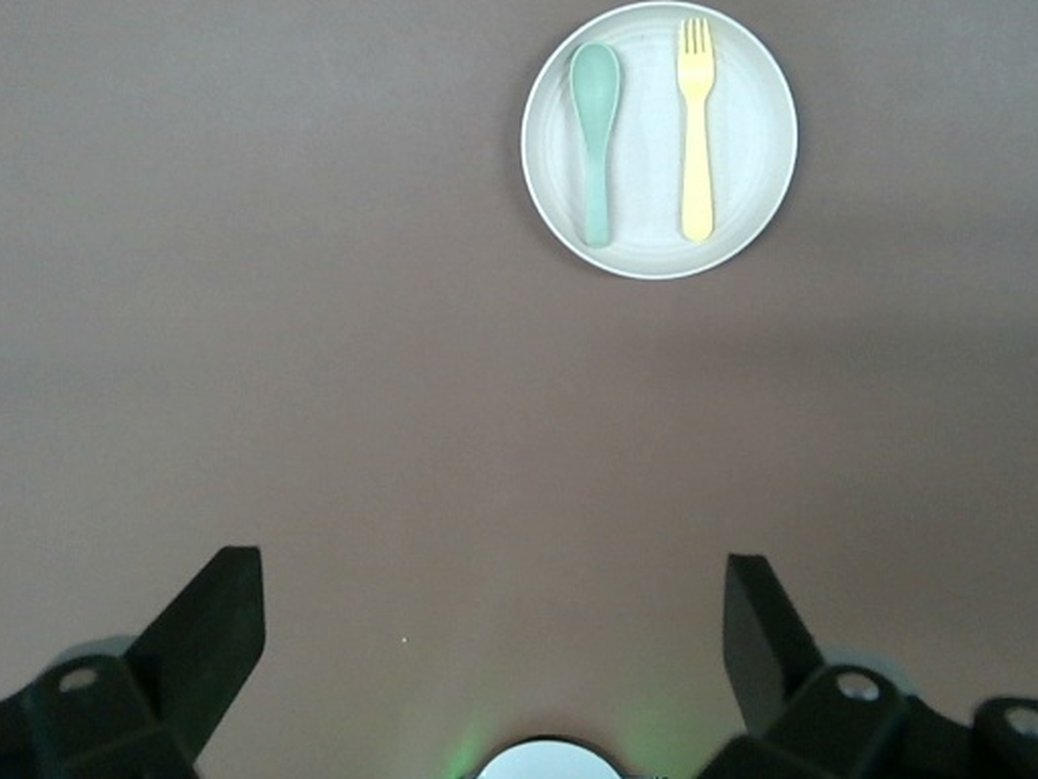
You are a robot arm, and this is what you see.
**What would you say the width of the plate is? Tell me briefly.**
About 8.0 inches.

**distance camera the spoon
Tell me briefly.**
Roughly 22.9 inches.

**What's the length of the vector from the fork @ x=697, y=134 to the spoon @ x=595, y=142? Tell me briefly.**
Close to 3.0 inches.

